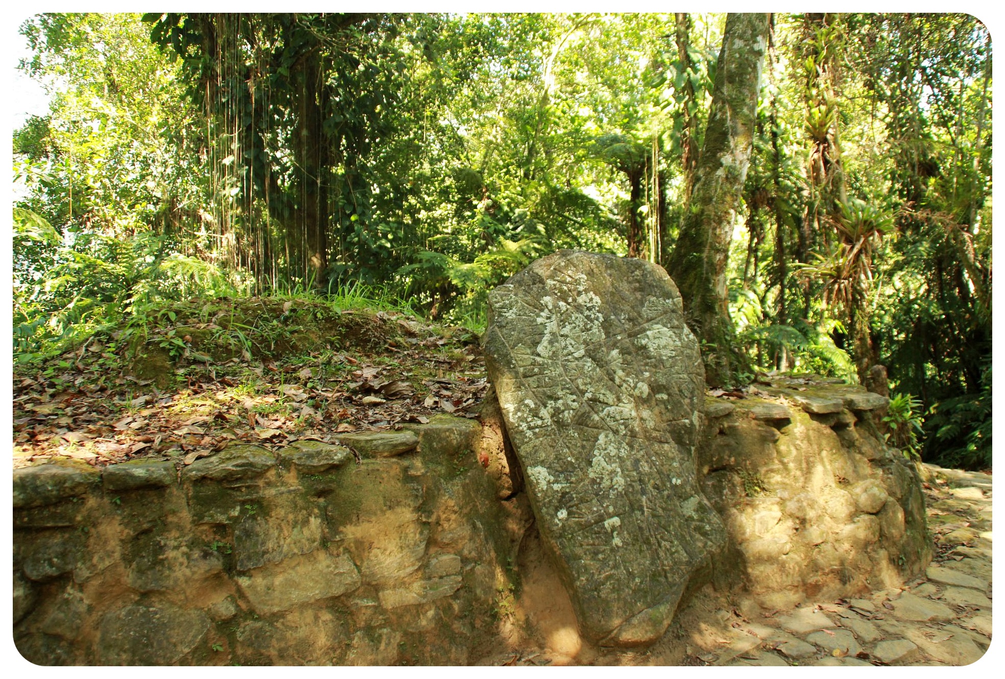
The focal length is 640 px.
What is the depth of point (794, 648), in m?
3.000
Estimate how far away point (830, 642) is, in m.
3.074
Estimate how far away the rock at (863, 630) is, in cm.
318.4
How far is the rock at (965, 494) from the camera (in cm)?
567.2
